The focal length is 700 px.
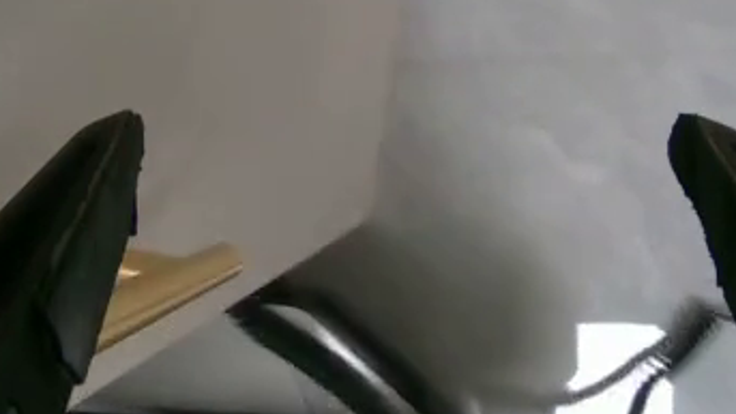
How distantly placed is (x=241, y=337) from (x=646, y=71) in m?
0.491

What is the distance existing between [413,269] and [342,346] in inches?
9.13

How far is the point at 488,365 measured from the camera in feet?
2.634

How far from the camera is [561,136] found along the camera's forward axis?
75.1 cm

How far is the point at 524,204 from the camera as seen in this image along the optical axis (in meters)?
0.766

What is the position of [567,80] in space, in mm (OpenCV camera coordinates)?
(214, -136, 745)

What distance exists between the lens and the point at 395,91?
2.564 feet

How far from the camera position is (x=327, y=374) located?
0.568 m

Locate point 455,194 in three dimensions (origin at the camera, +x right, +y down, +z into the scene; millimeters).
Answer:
(96, -15, 773)

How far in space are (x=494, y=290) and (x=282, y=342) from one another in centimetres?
30.0

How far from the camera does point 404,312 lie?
80.6 cm

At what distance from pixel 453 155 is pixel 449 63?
101mm

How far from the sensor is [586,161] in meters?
0.751

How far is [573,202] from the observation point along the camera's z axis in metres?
0.759
